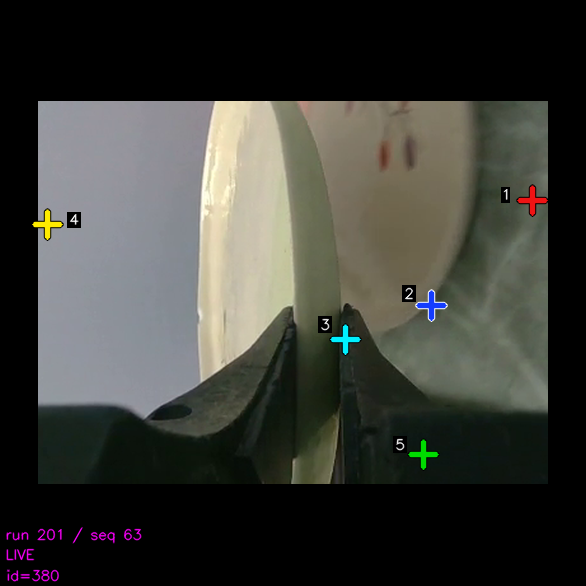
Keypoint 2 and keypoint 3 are 5.4 inches apart.
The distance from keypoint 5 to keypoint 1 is 6.6 inches.
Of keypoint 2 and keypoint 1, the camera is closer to keypoint 1.
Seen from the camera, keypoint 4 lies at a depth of 14.1 inches.
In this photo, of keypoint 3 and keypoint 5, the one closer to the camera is keypoint 5.
